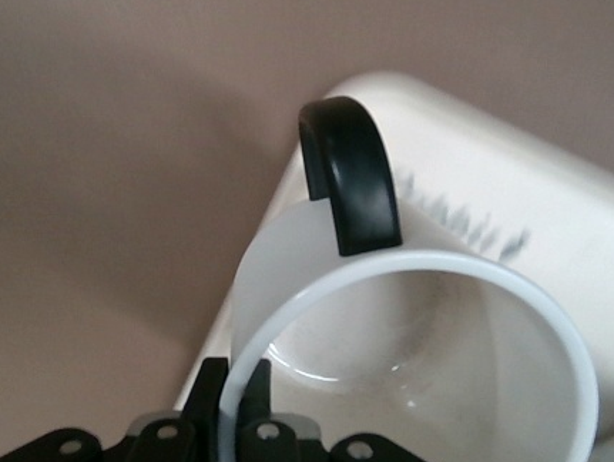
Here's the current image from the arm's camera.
From the camera, how far is the cup located at 433,397?

19.5 centimeters

Depth estimate for the surface at 258,357, please.

13.0 centimeters

The surface at 67,284: more than 38 centimeters from the lens or not?

Nope

What is the direct line distance between the cup located at 433,397 and the surface at 583,104?

15.2 centimeters

What's the depth of the surface at 583,104 in this frame?

25.5 centimeters

What's the distance from my viewpoint to the surface at 133,298?

26.8 centimeters

How far into the scene is the surface at 268,19, counting from the camera?

24.5 centimeters

